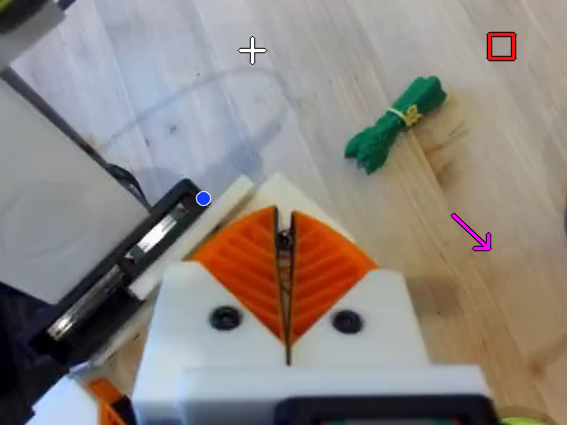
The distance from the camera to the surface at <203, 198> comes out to 0.200 m.
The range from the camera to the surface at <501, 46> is 0.390 m.
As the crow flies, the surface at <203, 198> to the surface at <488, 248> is 0.268 m.
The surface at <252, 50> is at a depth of 0.406 m.
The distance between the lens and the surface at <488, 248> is 0.364 m.
